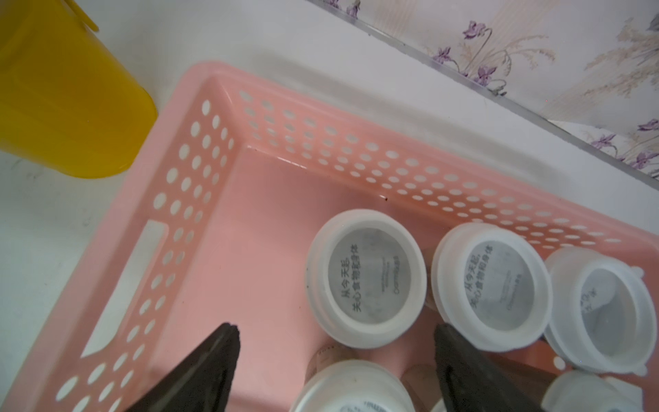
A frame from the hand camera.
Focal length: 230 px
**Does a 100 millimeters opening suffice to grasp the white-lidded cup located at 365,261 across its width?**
Yep.

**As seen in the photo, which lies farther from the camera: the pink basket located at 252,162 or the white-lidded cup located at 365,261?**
pink basket

